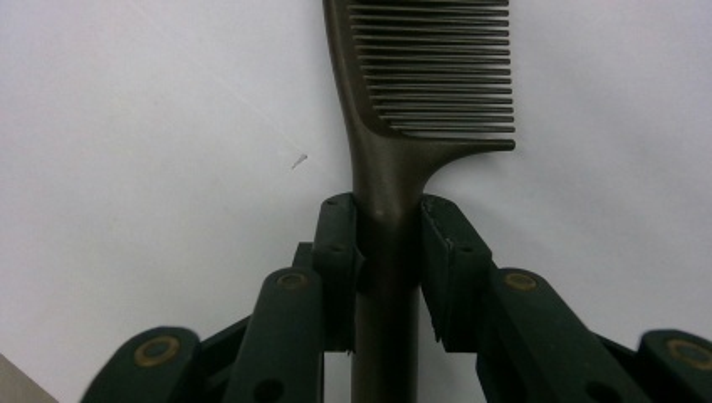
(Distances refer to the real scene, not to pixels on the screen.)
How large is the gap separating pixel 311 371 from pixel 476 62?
0.251 ft

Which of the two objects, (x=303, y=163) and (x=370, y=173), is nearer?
(x=370, y=173)

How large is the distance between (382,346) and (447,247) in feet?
0.108

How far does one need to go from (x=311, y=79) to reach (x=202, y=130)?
3.8 cm

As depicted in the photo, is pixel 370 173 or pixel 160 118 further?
pixel 160 118

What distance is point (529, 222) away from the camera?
11.3cm

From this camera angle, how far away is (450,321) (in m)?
0.074

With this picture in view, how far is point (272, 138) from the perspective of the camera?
114 mm

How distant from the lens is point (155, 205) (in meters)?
0.118

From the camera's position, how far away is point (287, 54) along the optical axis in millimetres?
111

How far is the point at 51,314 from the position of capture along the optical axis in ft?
0.409

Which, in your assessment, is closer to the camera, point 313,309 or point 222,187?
point 313,309

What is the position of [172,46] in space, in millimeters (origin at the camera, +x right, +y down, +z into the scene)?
(-57, -48, 112)

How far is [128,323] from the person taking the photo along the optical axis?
0.124 m

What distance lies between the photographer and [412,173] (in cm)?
8.7

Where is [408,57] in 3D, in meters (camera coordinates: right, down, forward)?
(0.013, -0.034, 0.085)

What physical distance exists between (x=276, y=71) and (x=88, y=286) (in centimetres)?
9.6

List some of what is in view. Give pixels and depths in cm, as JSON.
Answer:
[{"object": "handle", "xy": [387, 193], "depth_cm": 8.7}]
